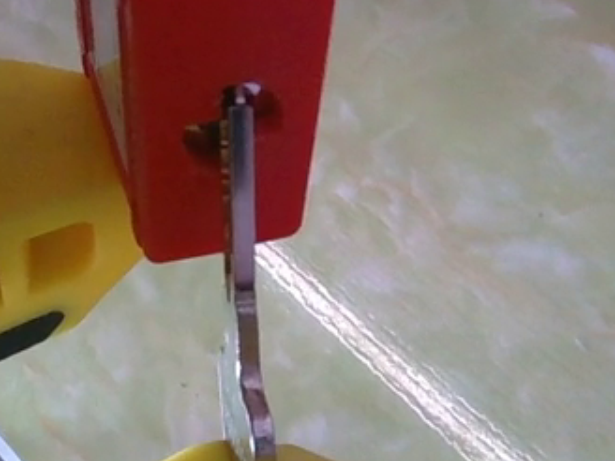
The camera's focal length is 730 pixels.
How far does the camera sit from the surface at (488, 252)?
21.2 centimetres, roughly.
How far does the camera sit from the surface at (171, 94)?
6.9 centimetres, roughly.
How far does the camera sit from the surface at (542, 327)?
20.9 centimetres, roughly.
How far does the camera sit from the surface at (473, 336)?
21.7 centimetres, roughly.
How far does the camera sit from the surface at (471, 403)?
22.0 centimetres, roughly.
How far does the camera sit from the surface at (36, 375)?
29.9 centimetres, roughly.
